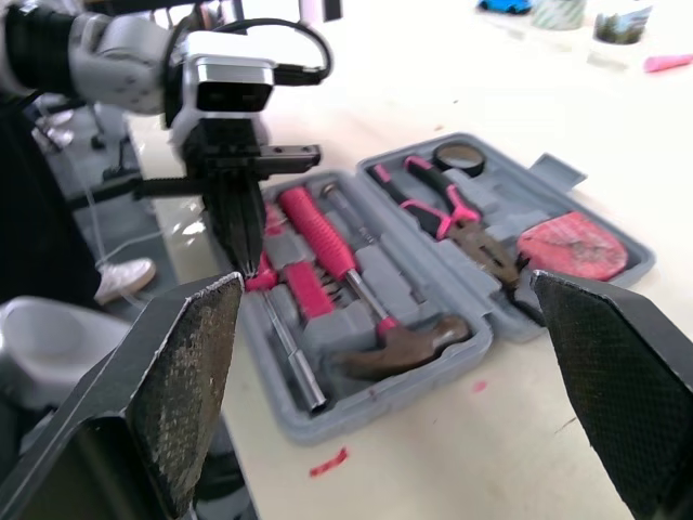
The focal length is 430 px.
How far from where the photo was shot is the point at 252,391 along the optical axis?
8.70 inches

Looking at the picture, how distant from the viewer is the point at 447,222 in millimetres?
291

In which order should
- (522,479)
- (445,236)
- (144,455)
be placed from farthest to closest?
(445,236) > (522,479) > (144,455)

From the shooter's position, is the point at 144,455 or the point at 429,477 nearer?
the point at 144,455

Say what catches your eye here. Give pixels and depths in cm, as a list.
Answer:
- open tool case (357, 417): 19.8 cm

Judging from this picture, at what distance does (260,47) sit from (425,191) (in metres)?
0.162

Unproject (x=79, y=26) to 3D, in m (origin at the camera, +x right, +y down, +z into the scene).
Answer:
(-0.189, -0.163, 0.293)

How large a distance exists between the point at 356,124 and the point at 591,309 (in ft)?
1.341

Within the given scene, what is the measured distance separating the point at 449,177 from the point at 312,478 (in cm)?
24.0

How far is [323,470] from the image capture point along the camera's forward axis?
19.1cm

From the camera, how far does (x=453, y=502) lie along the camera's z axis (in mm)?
181

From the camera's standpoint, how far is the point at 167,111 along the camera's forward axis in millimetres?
303

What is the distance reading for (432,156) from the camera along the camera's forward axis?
0.363 meters

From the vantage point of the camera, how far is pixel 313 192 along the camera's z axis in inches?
13.14

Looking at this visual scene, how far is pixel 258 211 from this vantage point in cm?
26.3

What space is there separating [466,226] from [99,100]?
0.291 meters

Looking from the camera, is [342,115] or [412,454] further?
[342,115]

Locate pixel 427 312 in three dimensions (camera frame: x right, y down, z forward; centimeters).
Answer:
(4.5, 3.1, 24.5)
